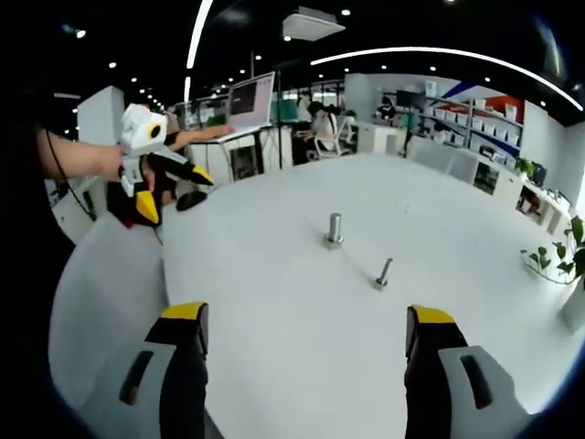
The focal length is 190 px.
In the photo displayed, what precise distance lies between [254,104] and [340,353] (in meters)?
0.879

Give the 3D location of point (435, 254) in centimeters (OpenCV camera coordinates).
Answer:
(26.6, 6.1, 30.9)

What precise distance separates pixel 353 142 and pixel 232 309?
132.17 inches

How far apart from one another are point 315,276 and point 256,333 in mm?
124

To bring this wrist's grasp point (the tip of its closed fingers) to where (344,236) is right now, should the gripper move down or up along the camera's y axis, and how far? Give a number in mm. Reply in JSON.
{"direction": "up", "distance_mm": 37}

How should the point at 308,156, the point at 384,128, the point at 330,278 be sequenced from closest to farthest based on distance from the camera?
1. the point at 330,278
2. the point at 308,156
3. the point at 384,128

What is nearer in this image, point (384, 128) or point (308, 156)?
point (308, 156)

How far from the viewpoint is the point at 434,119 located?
2.759m

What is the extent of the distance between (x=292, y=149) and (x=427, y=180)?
1.979m

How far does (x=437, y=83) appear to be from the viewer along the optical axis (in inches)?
95.42

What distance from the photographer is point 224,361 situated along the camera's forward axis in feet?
0.564

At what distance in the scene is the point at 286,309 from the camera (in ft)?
0.786

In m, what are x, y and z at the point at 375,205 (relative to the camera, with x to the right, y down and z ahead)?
(0.198, -0.048, 0.478)

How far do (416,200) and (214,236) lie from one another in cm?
54.7

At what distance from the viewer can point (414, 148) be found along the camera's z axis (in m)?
0.934

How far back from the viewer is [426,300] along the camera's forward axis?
0.230m

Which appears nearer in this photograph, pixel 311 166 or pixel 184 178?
pixel 184 178

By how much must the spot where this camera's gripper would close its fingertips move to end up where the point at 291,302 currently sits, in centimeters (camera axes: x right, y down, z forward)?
(-1.5, 4.5, 12.4)

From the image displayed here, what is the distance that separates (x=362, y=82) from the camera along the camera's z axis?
3.354 metres

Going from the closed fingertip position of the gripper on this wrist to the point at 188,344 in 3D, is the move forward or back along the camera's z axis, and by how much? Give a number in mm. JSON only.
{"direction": "back", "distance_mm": 79}

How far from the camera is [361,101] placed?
139.26 inches

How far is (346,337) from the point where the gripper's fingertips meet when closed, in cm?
11.9

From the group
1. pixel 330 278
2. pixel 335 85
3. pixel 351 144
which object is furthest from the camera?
pixel 335 85

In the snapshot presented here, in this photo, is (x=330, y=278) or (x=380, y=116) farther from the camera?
(x=380, y=116)

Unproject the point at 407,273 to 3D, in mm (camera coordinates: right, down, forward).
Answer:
(179, 83, 279)

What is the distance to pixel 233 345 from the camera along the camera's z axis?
19.2cm
